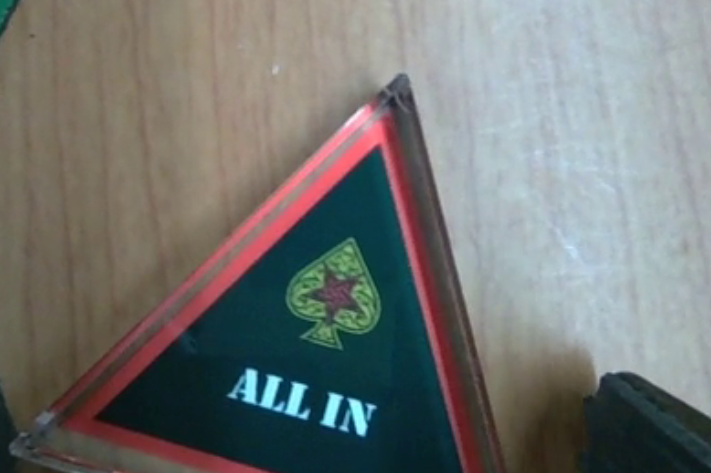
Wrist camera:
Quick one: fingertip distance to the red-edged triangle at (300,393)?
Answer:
4 millimetres
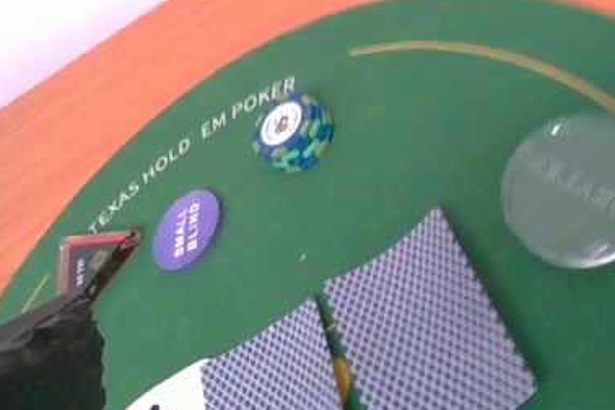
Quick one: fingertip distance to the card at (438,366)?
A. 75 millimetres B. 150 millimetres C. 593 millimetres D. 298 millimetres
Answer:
B.
